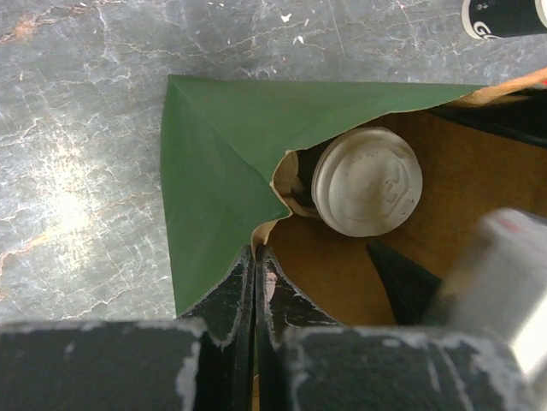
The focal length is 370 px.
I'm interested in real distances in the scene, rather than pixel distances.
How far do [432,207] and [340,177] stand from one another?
0.082 meters

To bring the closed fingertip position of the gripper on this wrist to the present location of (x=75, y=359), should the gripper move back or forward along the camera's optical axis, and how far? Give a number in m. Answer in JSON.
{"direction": "back", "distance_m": 0.118}

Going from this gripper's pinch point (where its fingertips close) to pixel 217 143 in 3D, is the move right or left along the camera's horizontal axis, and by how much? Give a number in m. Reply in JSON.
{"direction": "left", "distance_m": 0.020}

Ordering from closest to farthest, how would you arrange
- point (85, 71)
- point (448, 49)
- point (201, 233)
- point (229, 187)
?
1. point (229, 187)
2. point (201, 233)
3. point (85, 71)
4. point (448, 49)

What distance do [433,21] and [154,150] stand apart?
34.5cm

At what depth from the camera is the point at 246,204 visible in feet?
0.485

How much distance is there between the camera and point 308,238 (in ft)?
1.070

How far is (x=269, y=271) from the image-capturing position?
0.369ft

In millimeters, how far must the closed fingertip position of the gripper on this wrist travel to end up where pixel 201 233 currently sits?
53

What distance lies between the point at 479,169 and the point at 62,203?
0.347m

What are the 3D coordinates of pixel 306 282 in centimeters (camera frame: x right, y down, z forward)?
(2.4, 5.5, 26.8)

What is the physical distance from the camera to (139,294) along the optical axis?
374 millimetres

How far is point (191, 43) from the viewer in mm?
340

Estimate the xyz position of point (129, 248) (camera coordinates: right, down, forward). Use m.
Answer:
(-0.143, 0.043, 0.361)

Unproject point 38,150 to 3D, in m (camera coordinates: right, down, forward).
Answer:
(-0.206, -0.048, 0.315)

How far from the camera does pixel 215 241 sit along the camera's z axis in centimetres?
17.4

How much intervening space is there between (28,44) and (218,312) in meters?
0.326

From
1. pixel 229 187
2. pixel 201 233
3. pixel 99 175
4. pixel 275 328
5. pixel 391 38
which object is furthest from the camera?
pixel 391 38

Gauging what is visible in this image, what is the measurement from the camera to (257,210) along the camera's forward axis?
5.49 inches

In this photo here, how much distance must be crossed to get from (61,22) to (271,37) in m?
0.187

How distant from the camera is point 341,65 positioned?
398mm

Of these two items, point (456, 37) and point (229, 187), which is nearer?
point (229, 187)

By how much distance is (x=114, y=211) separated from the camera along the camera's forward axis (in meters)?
0.348

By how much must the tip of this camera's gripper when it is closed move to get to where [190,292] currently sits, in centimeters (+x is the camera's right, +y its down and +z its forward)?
(-3.8, 2.8, 5.0)

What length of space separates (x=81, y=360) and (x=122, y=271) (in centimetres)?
36.3

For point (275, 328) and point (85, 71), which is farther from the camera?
point (85, 71)
